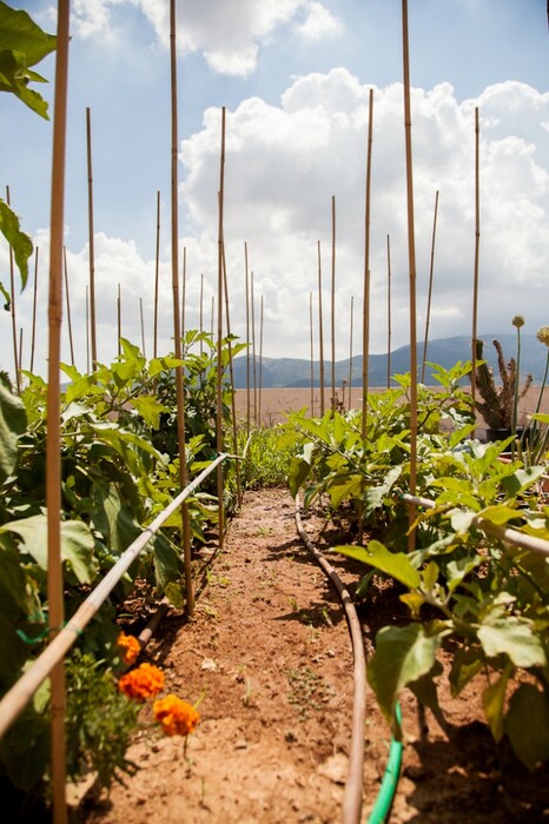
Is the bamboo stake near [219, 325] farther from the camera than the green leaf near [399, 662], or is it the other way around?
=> the bamboo stake
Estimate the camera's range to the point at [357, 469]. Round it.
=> approx. 218 cm
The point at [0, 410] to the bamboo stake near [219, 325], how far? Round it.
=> approx. 159 cm
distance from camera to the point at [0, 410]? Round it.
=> approx. 125 cm
